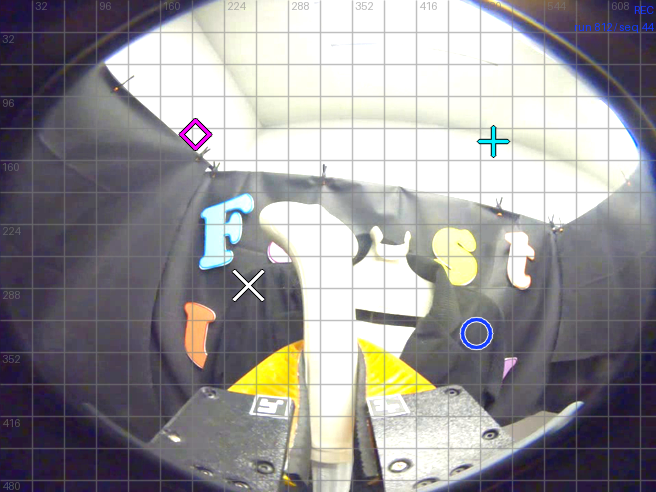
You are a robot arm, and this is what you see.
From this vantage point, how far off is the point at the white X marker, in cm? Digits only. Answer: 28.7
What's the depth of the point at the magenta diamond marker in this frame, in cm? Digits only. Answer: 127.8
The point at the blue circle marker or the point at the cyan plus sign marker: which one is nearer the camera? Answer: point at the blue circle marker
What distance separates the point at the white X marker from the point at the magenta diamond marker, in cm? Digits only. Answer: 170.6
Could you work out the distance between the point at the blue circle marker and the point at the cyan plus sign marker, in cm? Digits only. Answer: 205.1
